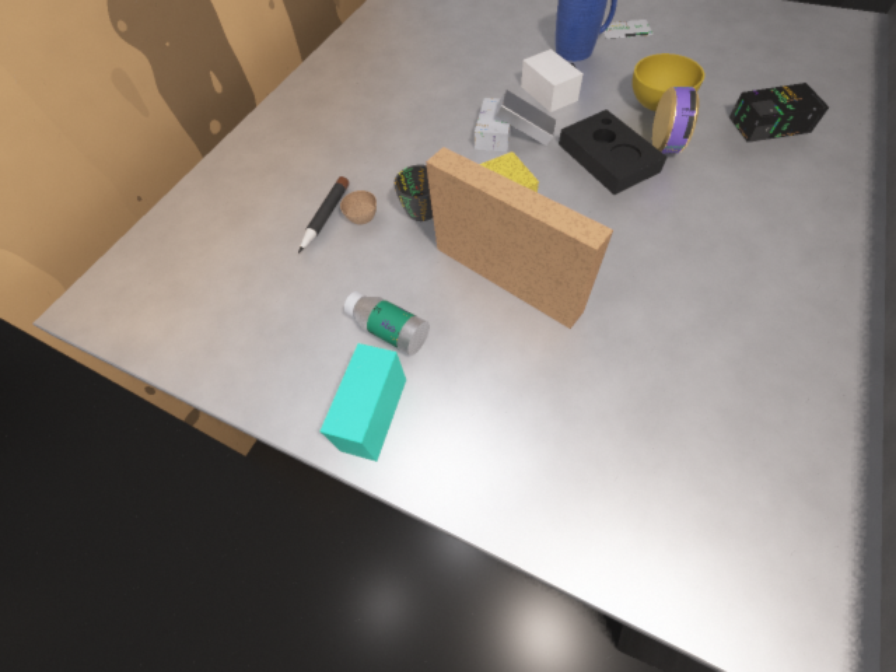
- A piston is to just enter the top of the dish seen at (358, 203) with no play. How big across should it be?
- Approximately 5 cm.
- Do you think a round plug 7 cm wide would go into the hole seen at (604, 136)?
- No.
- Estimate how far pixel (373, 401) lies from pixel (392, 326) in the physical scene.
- Approximately 10 cm.
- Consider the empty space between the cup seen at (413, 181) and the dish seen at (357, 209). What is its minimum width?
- Approximately 3 cm.
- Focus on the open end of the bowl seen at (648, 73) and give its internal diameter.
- Approximately 10 cm.
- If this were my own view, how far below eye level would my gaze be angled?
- Approximately 60°.
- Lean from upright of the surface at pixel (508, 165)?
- Approximately 90°.
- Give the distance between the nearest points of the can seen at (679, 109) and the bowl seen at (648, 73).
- Approximately 1 cm.
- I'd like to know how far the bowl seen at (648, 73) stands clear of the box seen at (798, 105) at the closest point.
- Approximately 6 cm.
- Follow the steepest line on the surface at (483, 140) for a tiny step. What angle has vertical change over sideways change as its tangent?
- Approximately 90°.
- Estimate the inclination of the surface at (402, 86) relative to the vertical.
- Approximately 90°.
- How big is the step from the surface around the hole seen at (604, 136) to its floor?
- Approximately 2 cm.
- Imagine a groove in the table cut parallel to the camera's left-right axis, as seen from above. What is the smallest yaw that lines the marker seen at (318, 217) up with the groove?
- Approximately 71°.
